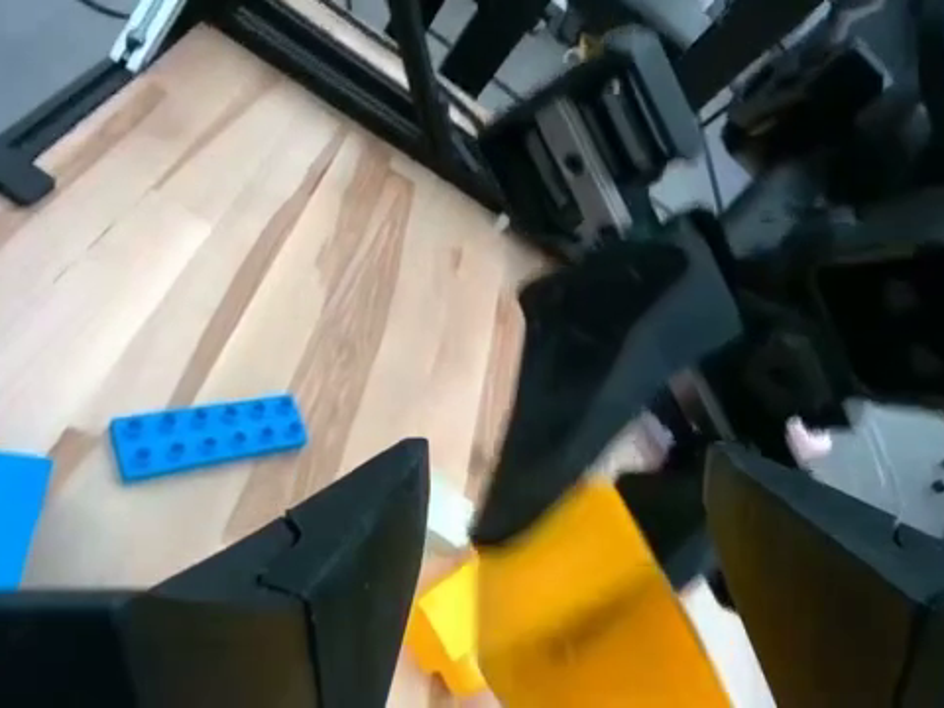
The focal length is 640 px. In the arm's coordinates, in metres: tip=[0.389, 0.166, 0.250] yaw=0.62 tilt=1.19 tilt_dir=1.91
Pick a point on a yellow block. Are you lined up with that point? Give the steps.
Yellow block: pixel (590, 642)
Where the gripper would land if it went straight down: (499, 516)
Gap right in the picture ≈ 0.009 m
Gap up in the picture ≈ -0.025 m
Picture right, in the arm's axes = (cos(yaw), sin(yaw)) = (cos(0.62), sin(0.62)) = (0.814, 0.581)
Picture up, in the arm's axes = (-sin(yaw), cos(yaw)) = (-0.581, 0.814)
Move = gap right · picture right + gap up · picture up = 0.009 · (0.814, 0.581) + (-0.025) · (-0.581, 0.814) = (0.022, -0.015) m
Target = tip + move = (0.389, 0.166) + (0.022, -0.015) = (0.411, 0.151) m
Length of the move = √(0.022² + (-0.015)²) = 0.027 m
Lined up (within 0.02 m)? 0.027 ≥ 0.02, so no
